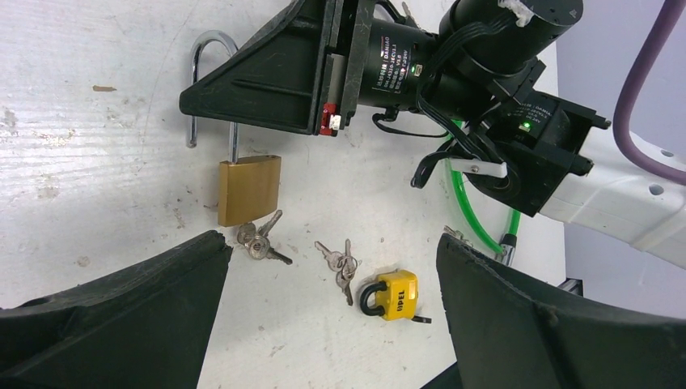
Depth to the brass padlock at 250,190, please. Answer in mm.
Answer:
The camera sees the brass padlock at 250,190 at a depth of 255mm.
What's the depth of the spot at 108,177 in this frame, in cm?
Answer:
The depth of the spot at 108,177 is 22.5cm.
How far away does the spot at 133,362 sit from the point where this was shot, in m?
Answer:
Seen from the camera, the spot at 133,362 lies at a depth of 0.084m.
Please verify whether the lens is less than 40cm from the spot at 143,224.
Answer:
yes
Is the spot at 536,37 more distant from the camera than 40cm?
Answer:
no
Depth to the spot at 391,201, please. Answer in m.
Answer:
The spot at 391,201 appears at a camera distance of 0.384m.
